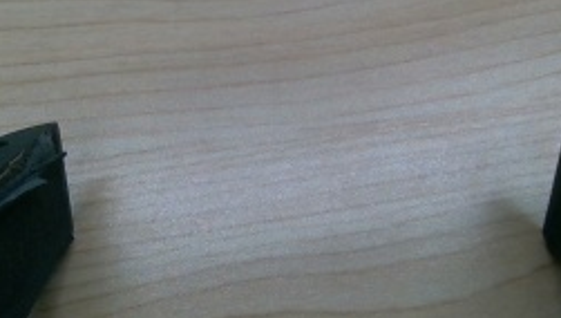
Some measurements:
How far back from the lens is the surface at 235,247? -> 98 mm
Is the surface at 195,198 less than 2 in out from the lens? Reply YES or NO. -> NO
